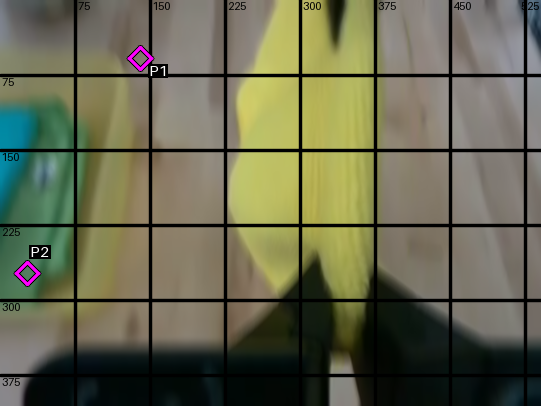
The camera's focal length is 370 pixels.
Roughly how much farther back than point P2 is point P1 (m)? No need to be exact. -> The extra depth of point P1 over point P2 is 0.10 metres.
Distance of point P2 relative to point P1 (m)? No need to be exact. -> A string stretched from point P1 to point P2 would measure 0.22 metres.
